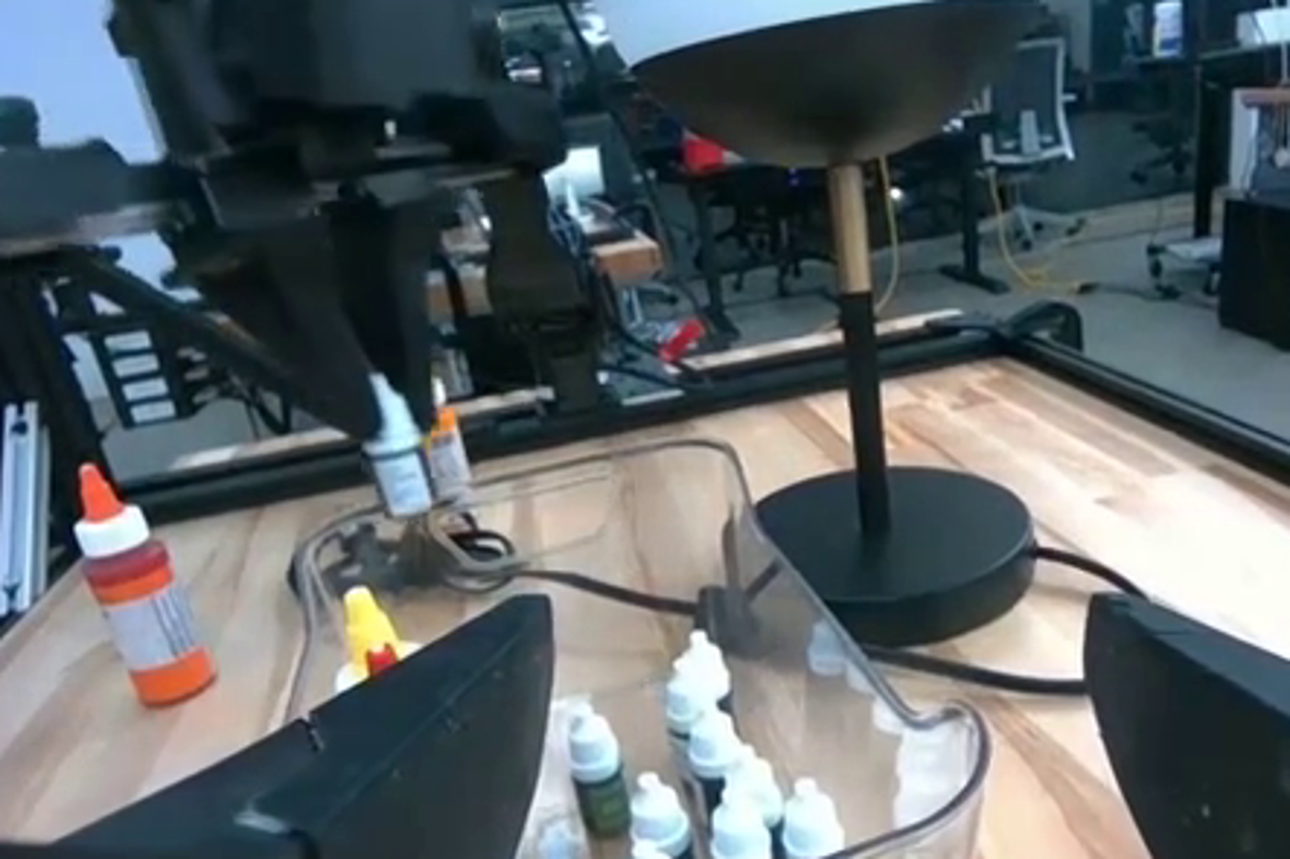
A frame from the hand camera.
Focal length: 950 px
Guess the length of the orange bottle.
About 4.8 inches
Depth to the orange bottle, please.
About 17.3 inches
